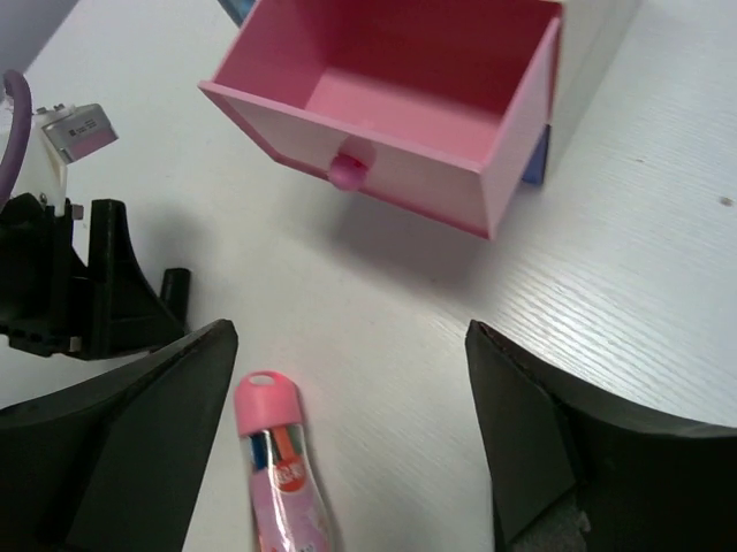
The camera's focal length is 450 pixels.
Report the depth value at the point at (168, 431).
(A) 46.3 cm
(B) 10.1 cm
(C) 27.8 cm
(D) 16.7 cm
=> B
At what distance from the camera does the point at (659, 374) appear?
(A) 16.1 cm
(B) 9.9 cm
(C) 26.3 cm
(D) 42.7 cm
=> C
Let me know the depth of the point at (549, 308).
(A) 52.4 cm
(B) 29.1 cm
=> B
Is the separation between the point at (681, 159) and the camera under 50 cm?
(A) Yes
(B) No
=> A
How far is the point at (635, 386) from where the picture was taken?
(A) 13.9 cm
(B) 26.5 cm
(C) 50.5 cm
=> B
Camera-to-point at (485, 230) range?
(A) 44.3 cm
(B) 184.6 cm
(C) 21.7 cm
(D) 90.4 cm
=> C
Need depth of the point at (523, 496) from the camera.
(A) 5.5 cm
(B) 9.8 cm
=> B
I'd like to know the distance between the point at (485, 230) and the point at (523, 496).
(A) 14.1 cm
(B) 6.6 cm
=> A
